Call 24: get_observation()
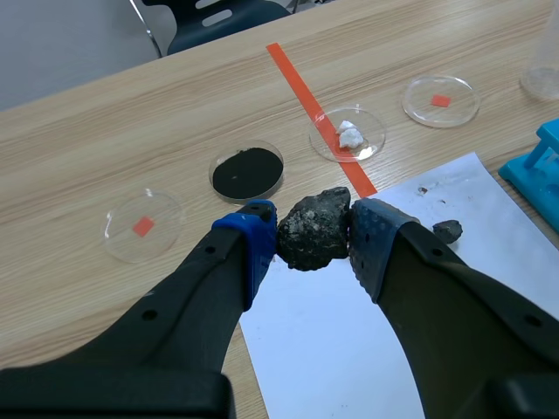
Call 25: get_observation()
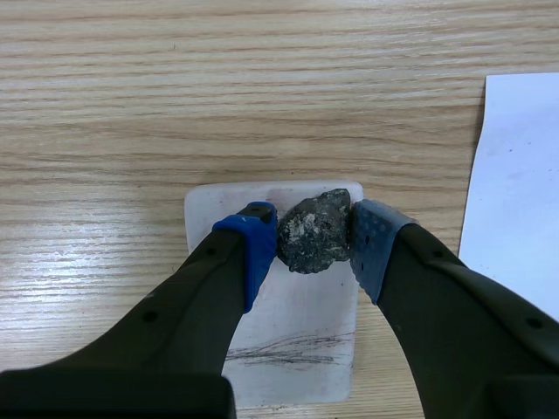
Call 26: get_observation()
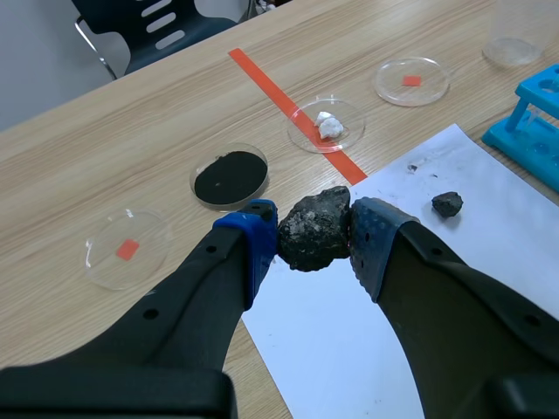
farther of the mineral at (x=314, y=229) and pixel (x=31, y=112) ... Pixel (x=31, y=112)
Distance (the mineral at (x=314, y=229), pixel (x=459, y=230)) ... 9.4 inches
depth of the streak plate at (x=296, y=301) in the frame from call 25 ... 5.3 inches
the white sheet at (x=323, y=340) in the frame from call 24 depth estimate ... 11.8 inches
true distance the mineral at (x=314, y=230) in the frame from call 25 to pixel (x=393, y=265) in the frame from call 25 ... 1.3 inches
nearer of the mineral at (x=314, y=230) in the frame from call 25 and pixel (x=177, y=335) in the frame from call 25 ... Pixel (x=177, y=335) in the frame from call 25
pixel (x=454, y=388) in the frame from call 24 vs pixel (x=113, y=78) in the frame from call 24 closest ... Pixel (x=454, y=388) in the frame from call 24
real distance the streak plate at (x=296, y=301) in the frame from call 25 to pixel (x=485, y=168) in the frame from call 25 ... 3.5 inches
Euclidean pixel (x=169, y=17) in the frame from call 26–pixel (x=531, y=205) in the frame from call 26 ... 46.8 inches
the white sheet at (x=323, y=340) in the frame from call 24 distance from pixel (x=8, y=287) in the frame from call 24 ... 13.2 inches
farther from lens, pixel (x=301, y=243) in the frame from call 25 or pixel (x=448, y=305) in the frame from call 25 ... Pixel (x=301, y=243) in the frame from call 25
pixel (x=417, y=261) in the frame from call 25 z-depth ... 3.7 inches
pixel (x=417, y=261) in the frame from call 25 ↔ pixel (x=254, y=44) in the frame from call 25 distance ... 3.4 inches
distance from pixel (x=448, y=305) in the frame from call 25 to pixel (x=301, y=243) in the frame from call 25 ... 2.3 inches
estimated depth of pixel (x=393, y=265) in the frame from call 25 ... 4.3 inches
